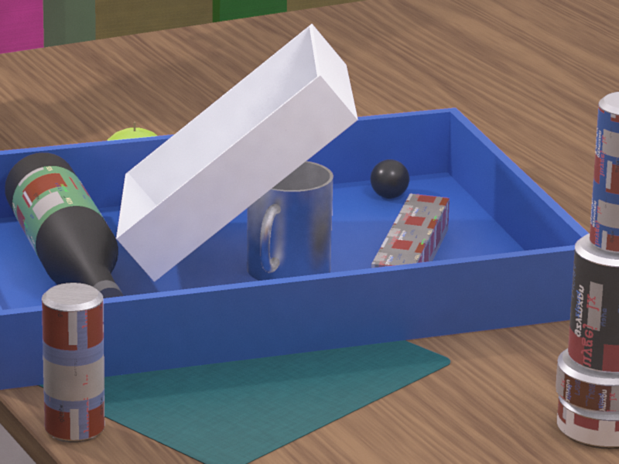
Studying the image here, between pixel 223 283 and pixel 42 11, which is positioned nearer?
pixel 223 283

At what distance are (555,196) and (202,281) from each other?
0.46 metres

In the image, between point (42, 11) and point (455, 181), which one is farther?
point (42, 11)

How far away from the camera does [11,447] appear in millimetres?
4009

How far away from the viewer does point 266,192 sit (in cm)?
253.1

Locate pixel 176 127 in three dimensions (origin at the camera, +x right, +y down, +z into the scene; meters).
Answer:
(-0.154, -0.121, 2.976)

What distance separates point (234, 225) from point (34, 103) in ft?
1.46

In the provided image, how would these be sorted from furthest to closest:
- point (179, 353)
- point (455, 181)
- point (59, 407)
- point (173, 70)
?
point (173, 70)
point (455, 181)
point (179, 353)
point (59, 407)

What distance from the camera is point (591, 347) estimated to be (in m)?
2.24

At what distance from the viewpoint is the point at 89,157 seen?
2.71 metres

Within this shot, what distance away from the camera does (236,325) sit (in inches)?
94.38

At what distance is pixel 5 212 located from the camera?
2.71 metres

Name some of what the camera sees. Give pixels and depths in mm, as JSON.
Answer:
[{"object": "box", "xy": [415, 232], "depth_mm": 2601}, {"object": "bin", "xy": [242, 160], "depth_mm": 2434}]

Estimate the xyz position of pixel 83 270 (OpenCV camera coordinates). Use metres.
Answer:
(-0.217, 0.037, 2.470)

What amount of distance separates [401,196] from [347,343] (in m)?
0.38

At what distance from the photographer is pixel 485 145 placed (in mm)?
2734

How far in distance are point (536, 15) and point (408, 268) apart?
103.1cm

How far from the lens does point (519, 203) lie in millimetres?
2658
